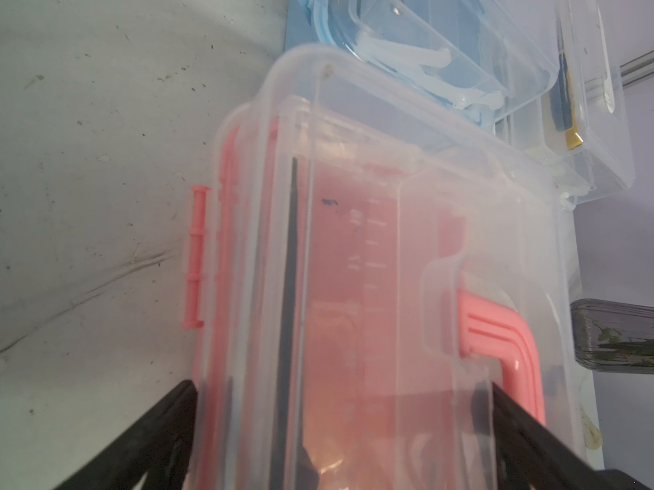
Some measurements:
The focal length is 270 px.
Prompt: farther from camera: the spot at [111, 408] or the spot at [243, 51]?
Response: The spot at [243, 51]

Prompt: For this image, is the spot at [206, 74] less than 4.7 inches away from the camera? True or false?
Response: False

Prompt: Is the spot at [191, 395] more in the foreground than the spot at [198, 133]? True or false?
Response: True

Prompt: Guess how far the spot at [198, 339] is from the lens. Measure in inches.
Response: 6.2 inches

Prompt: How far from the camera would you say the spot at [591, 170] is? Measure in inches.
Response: 9.5 inches

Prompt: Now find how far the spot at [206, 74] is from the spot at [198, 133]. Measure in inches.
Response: 1.5 inches

